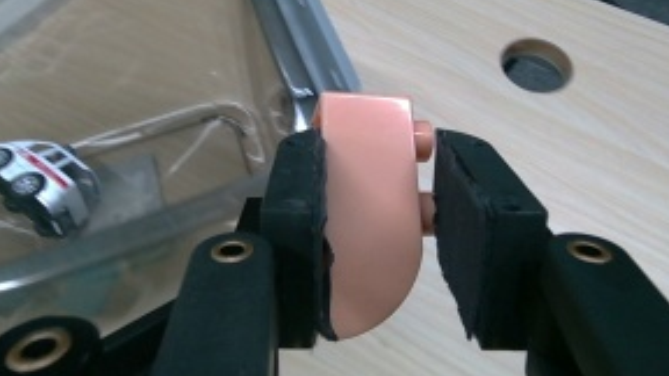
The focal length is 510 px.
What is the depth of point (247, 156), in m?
0.320
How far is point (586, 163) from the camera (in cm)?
31.1
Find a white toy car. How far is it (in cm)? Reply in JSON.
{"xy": [47, 184], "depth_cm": 26.7}
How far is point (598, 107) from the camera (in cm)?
33.2
